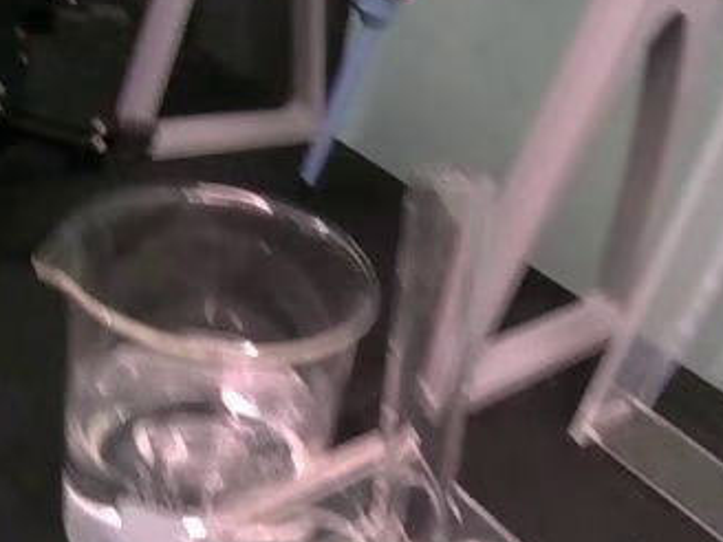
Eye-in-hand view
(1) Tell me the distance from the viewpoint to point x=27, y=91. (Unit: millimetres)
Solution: 381
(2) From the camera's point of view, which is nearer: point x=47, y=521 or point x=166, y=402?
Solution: point x=166, y=402
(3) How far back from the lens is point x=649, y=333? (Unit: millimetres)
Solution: 395
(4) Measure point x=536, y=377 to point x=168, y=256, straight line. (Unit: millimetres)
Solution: 235
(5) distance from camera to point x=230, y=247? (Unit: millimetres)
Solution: 306
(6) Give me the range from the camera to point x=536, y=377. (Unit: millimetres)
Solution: 462
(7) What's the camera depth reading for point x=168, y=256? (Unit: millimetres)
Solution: 301
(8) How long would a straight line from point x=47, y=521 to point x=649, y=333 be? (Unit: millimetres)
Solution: 268
